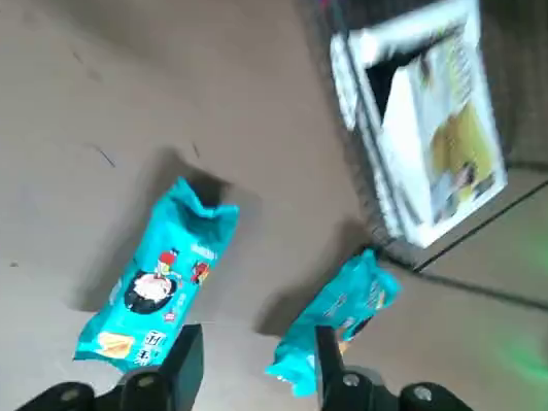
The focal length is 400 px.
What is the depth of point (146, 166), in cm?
25.9
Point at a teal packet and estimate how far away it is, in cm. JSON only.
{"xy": [133, 332], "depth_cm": 24.0}
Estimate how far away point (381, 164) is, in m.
0.28
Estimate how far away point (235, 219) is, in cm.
26.8
